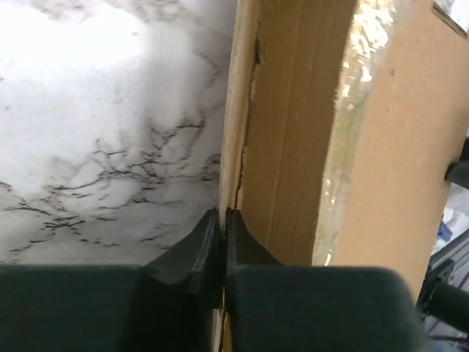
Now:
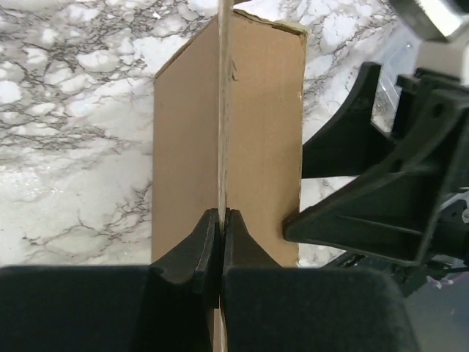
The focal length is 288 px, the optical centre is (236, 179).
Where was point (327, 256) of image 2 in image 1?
hidden
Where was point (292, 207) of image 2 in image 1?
moved
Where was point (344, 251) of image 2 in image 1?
hidden
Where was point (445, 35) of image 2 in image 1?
out of view
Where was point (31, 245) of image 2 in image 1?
out of view
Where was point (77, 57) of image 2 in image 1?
out of view
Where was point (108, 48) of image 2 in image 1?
out of view
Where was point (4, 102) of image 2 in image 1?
out of view
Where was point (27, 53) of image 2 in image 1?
out of view
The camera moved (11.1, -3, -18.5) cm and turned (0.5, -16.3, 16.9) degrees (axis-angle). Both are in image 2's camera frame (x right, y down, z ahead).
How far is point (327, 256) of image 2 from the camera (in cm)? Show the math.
In image 1: hidden, so can't triangulate
Depth ≈ 45.3 cm
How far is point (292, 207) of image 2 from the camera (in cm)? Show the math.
In image 1: it moved, so can't triangulate
Depth ≈ 20.0 cm
